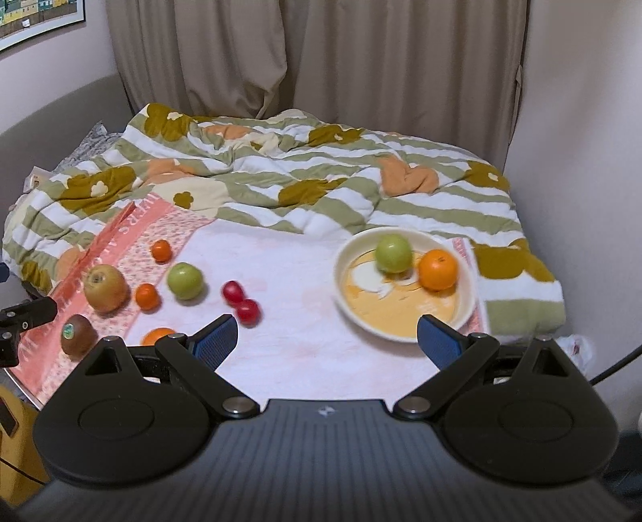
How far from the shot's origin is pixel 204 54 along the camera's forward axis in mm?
1160

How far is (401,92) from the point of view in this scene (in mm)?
1246

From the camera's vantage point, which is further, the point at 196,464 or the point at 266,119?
the point at 266,119

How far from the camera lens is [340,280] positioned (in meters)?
0.399

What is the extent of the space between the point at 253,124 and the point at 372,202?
744 mm

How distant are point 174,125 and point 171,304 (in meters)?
0.970

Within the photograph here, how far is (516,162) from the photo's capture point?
1101 mm

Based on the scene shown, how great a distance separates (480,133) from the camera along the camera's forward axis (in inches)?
51.12

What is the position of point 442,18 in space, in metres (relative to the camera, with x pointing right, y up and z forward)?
(0.518, 1.000, 0.952)

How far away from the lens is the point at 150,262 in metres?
0.433

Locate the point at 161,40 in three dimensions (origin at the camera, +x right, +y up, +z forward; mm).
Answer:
(-871, 1100, 1137)

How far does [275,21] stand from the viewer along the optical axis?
101.9 cm

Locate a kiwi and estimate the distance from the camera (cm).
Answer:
(78, 335), 28.5 cm

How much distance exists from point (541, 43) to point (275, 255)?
1.282 metres

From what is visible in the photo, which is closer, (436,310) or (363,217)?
(436,310)

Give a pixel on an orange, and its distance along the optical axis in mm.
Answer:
(437, 270), 375 mm

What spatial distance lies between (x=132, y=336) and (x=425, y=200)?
858mm

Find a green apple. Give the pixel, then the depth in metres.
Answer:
(393, 253), 0.397 metres

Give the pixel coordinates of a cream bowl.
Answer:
(353, 305)

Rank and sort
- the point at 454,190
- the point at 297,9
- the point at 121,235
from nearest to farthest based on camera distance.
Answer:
the point at 121,235 < the point at 454,190 < the point at 297,9

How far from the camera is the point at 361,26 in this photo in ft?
3.520
